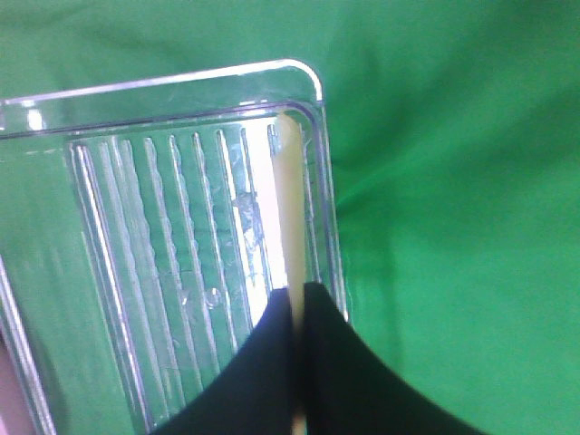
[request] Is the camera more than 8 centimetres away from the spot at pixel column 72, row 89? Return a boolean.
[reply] True
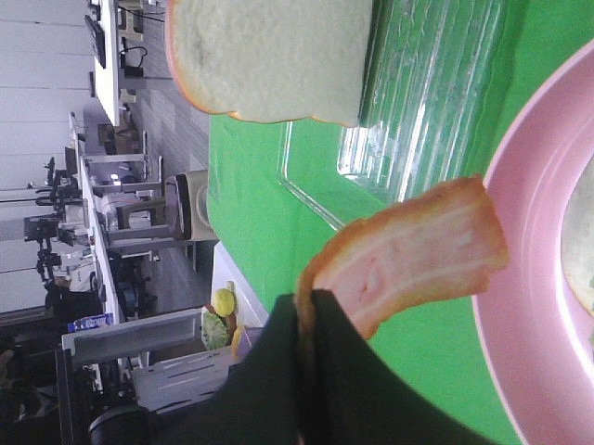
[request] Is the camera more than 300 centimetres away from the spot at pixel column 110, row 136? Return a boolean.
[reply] True
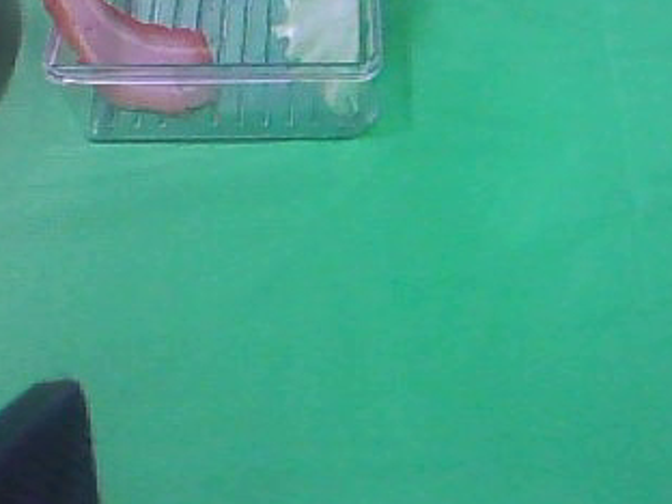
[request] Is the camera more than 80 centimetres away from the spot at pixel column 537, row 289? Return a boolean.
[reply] False
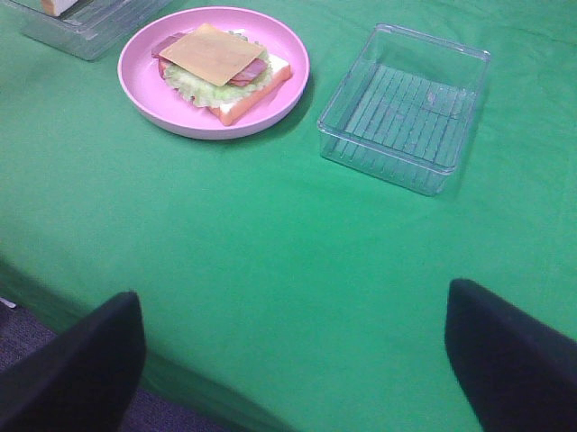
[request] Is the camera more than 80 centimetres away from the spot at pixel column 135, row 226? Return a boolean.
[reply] False
